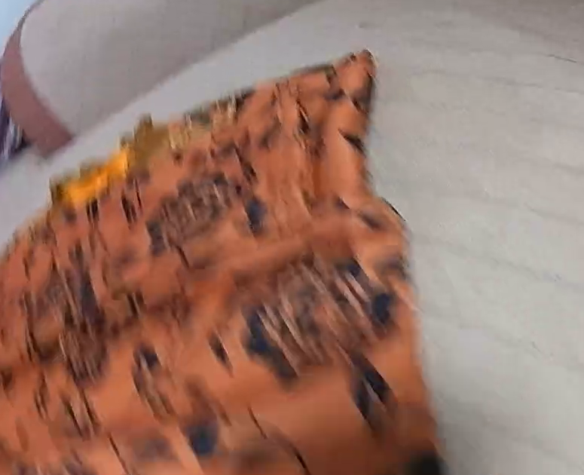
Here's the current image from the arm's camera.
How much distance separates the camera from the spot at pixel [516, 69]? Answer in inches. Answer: 10.0 inches
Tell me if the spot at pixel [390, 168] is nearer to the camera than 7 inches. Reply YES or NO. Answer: NO
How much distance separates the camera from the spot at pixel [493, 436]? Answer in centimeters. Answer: 13.7 centimeters
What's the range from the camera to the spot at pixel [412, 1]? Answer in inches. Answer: 15.0 inches
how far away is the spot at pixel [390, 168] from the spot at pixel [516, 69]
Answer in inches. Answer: 4.4 inches
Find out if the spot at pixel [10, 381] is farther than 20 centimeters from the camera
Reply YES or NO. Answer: YES
